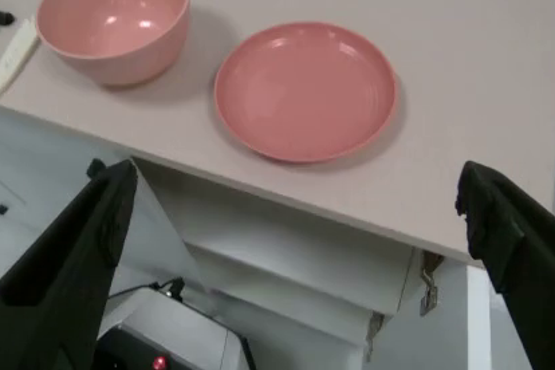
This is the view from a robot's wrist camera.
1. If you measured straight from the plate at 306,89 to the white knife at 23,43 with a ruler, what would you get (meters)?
Around 0.318m, point to point.
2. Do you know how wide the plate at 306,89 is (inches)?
roughly 6.6in
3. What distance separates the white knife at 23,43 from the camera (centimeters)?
The camera is 48.1cm from the white knife at 23,43.
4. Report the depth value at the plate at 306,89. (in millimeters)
Somewhere near 428mm.
